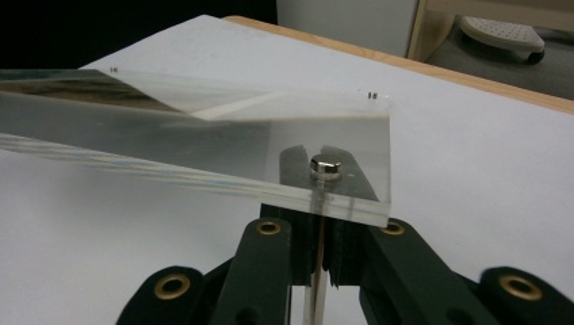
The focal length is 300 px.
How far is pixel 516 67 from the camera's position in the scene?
4.412ft

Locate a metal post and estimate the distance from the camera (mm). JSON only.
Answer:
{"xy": [314, 285], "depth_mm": 88}

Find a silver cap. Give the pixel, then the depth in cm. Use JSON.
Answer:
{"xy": [326, 165], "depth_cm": 8.5}

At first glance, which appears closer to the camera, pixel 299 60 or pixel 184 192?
pixel 184 192

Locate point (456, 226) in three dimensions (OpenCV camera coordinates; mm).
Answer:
(107, 41, 183)

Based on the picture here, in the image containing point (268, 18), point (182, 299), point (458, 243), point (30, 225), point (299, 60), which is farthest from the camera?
point (268, 18)

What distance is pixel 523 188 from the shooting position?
0.199 meters

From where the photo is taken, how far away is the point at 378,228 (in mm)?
75

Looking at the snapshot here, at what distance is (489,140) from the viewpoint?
0.233 metres

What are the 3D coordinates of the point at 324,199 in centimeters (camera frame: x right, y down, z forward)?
(1.0, 1.0, 7.7)

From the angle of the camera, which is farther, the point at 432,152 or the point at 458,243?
the point at 432,152

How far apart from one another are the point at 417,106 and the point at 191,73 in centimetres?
25.3

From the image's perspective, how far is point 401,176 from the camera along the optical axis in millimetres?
215

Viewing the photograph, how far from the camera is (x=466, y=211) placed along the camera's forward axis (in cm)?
19.1

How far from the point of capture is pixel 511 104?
0.262 meters

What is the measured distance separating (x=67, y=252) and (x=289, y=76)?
253 millimetres

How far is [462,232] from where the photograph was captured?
0.593ft

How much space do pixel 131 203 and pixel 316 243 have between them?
0.183 metres

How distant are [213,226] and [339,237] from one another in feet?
0.455
